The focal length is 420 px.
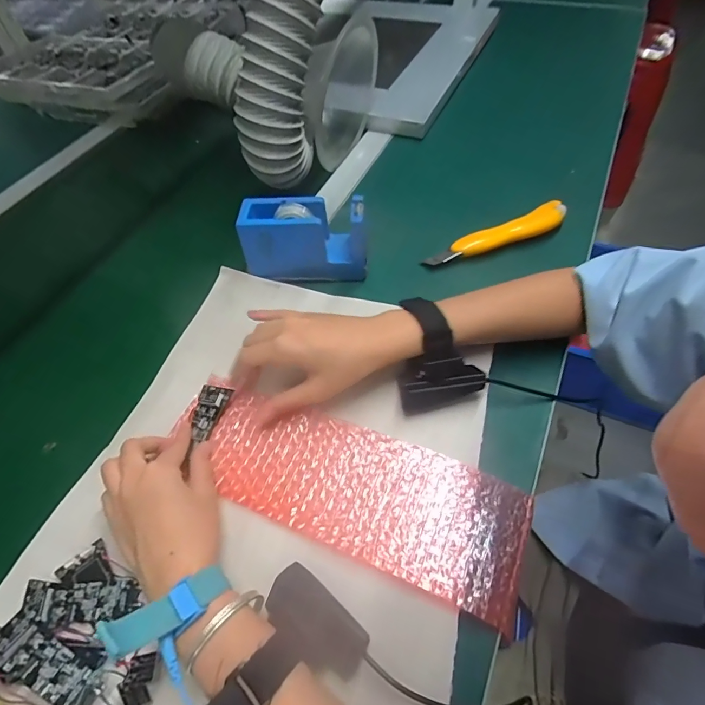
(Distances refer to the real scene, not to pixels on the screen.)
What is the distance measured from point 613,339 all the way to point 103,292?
1.865 ft

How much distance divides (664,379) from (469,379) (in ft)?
0.449

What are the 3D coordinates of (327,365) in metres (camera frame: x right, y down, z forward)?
(-0.020, 0.010, 0.343)

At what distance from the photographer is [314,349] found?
0.341 meters

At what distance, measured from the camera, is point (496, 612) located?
11.11 inches

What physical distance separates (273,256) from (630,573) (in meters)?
0.481

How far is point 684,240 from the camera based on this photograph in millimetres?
1704

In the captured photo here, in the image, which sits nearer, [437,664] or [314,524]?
[437,664]

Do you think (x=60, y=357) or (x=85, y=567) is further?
(x=60, y=357)

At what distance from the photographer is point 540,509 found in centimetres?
54.8

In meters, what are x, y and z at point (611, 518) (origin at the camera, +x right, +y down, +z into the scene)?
(0.288, 0.185, 0.472)

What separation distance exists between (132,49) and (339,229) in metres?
0.602

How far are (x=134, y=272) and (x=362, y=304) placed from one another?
317 mm

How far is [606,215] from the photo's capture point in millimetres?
1726

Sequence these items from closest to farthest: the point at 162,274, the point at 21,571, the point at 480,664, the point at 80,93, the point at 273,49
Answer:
the point at 480,664 → the point at 21,571 → the point at 273,49 → the point at 162,274 → the point at 80,93

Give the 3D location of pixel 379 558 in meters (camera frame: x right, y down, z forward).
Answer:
(0.020, 0.147, 0.302)

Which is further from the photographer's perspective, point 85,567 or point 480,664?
point 85,567

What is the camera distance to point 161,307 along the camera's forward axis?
1.874 ft

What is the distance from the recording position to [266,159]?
1.479ft

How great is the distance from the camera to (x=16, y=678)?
0.265m

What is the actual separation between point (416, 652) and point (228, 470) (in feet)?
0.628

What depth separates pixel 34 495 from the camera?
1.572 ft

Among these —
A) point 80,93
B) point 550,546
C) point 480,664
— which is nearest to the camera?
point 480,664
